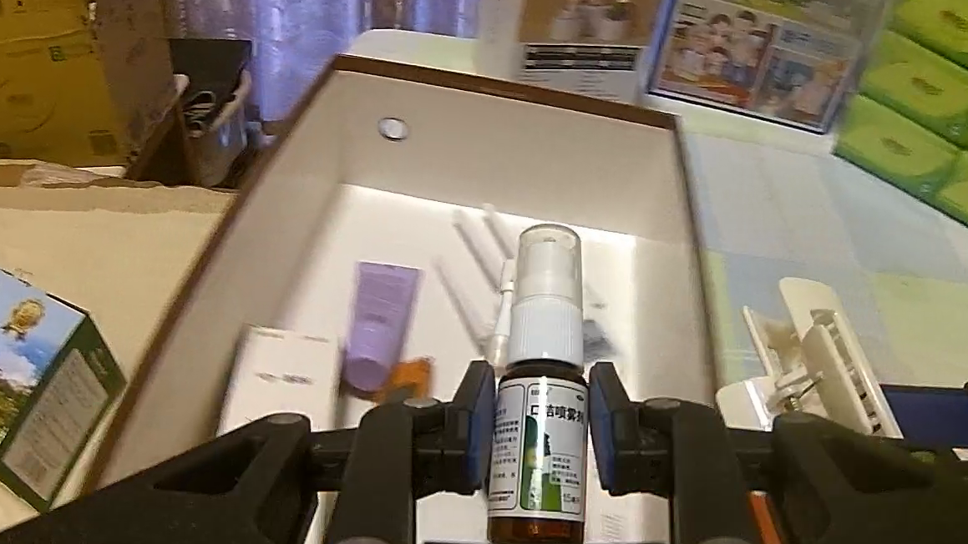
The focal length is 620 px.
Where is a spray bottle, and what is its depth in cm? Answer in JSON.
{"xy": [539, 450], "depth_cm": 12.9}
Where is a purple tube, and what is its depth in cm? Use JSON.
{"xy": [386, 291], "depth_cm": 39.1}
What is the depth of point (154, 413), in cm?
21.9
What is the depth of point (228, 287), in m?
0.292
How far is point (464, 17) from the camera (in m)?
1.506
